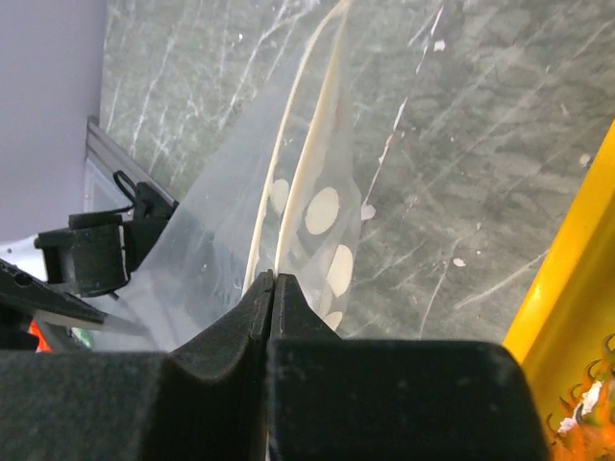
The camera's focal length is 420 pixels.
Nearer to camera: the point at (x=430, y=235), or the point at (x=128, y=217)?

point at (x=430, y=235)

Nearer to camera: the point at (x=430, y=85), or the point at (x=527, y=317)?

point at (x=527, y=317)

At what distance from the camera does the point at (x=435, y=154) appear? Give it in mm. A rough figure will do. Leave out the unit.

283

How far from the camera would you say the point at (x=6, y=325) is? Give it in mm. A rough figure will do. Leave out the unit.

250

